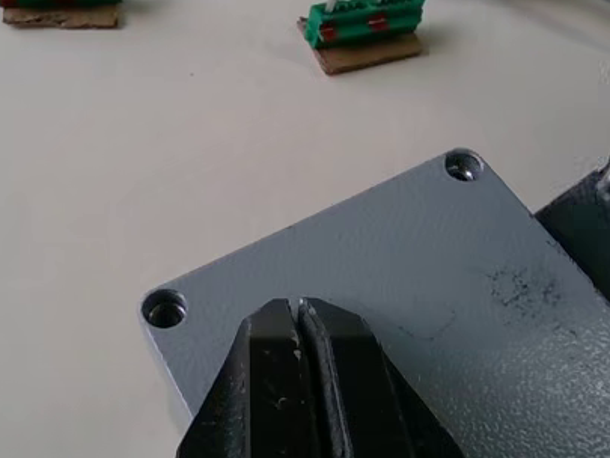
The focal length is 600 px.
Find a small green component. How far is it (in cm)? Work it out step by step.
Position in the image: (365, 20)
Opposite edges: (305, 30), (422, 8)
Size in pixels = sqrt((422 - 305)**2 + (30 - 8)**2) = 119 px
Real size ~ 4.4 cm
Distance = focal length * real size / size in pixels = 600 * 4.4 / 119 = 22.2 cm
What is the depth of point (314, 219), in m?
0.12
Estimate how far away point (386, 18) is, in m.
0.21
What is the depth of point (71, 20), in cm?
21.0
